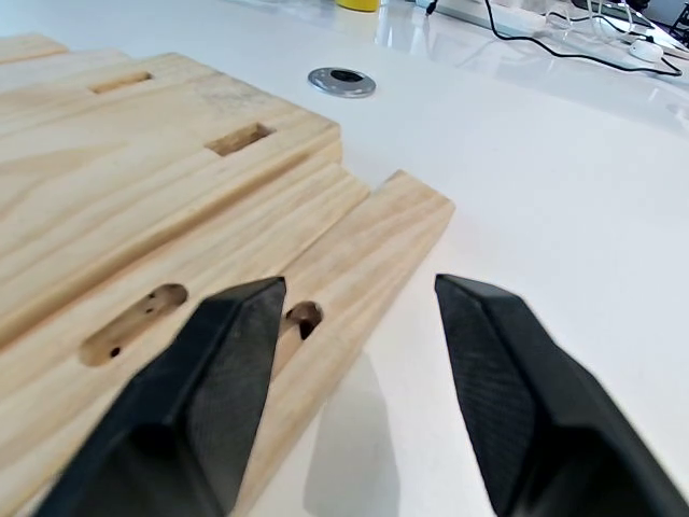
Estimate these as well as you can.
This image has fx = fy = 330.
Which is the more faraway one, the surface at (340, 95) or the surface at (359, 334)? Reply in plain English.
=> I think the surface at (340, 95).
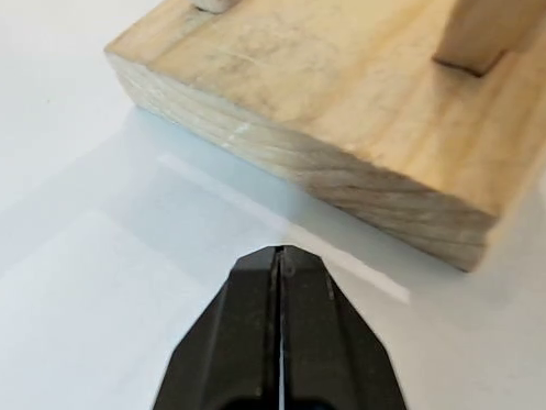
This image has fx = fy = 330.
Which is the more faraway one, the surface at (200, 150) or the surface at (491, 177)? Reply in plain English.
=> I think the surface at (200, 150).
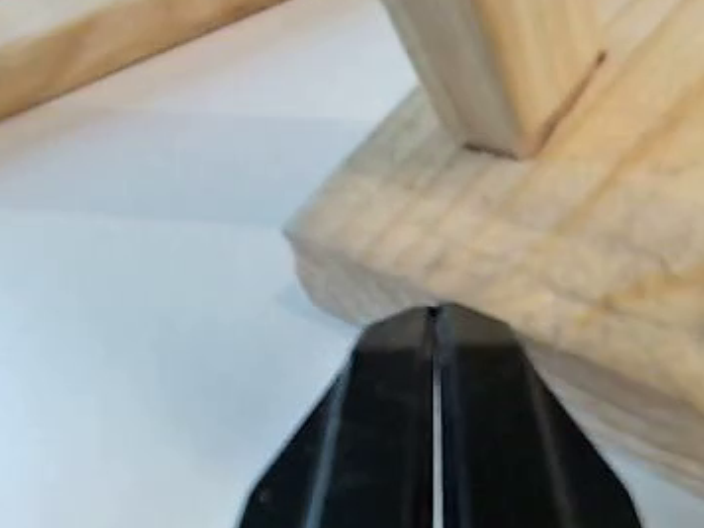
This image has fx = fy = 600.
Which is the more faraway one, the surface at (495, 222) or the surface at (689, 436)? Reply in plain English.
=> I think the surface at (495, 222).
